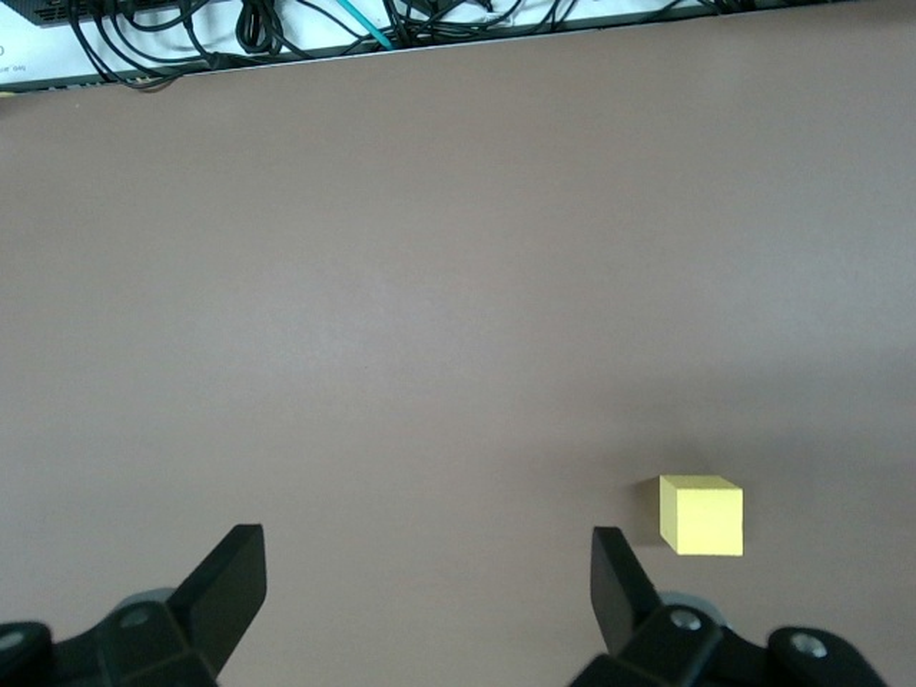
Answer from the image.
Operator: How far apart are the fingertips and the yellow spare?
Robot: 43.8cm
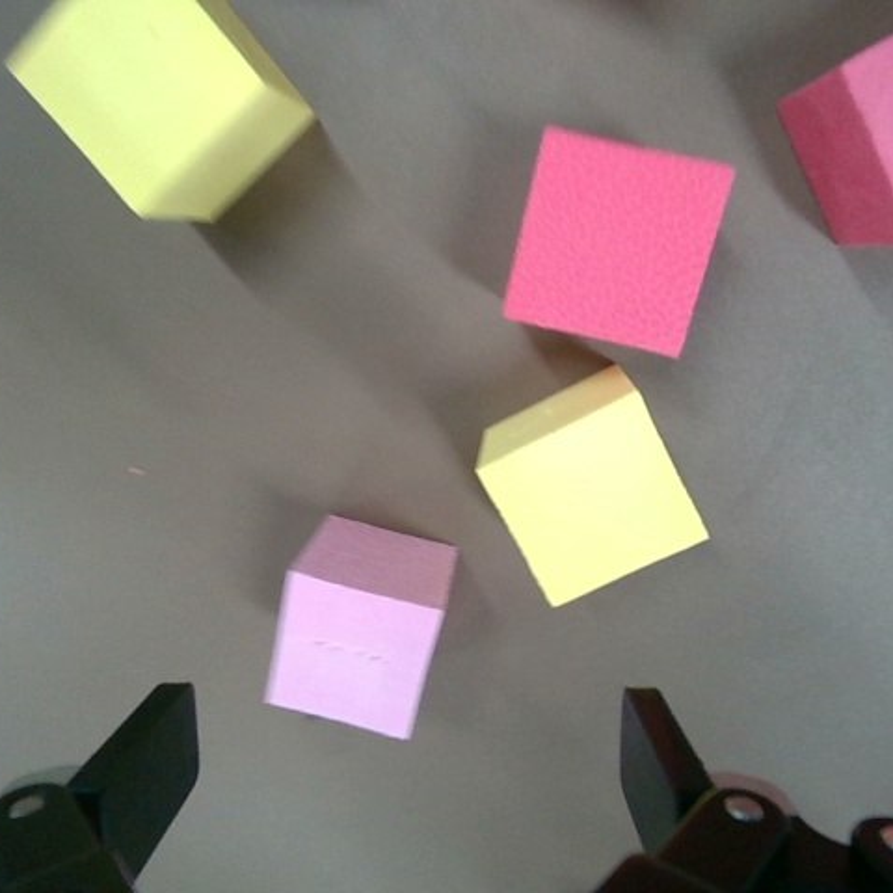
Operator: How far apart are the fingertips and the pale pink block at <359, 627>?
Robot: 11.8cm
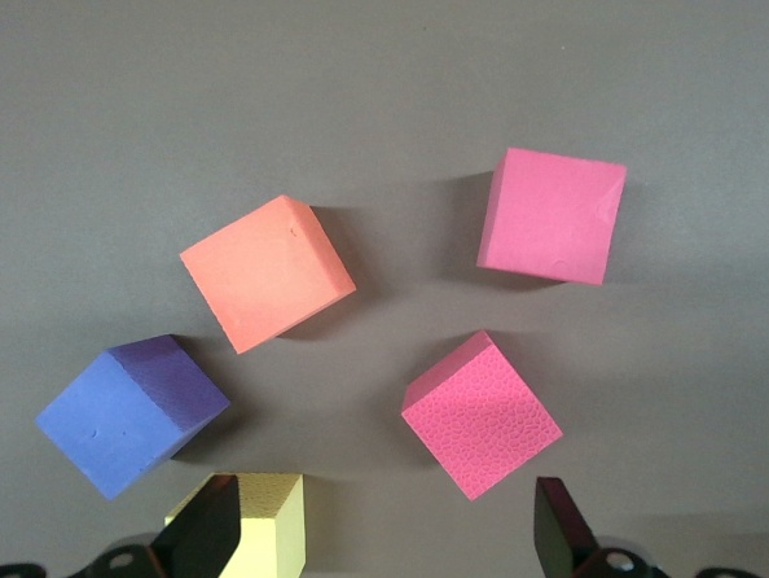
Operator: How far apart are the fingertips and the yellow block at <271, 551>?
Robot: 14.0cm
